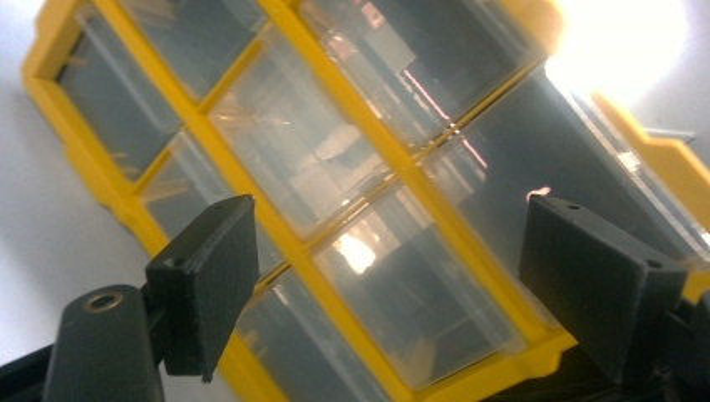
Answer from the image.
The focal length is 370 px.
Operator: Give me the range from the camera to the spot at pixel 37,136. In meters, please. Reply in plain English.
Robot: The depth of the spot at pixel 37,136 is 0.288 metres.
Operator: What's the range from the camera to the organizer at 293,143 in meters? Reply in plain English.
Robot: Seen from the camera, the organizer at 293,143 lies at a depth of 0.235 metres.
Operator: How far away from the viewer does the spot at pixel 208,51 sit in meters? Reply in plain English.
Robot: From the lens, the spot at pixel 208,51 is about 0.243 metres away.
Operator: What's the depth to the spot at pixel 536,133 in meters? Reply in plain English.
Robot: In camera coordinates, the spot at pixel 536,133 has a depth of 0.182 metres.
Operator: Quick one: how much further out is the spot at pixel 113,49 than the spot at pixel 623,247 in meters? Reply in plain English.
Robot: Compared with the spot at pixel 623,247, the spot at pixel 113,49 is farther from the lens by 0.191 metres.
